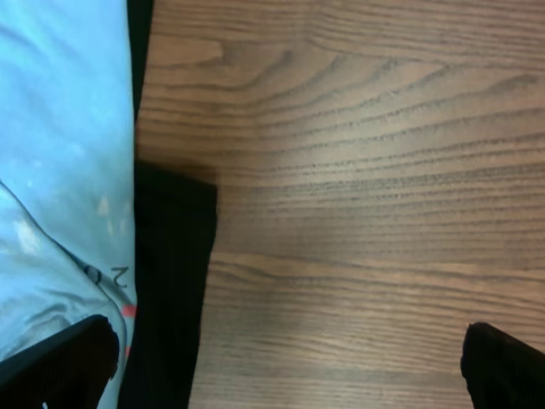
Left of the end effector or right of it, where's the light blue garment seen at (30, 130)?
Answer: left
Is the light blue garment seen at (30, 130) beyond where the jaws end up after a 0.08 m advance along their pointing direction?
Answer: yes
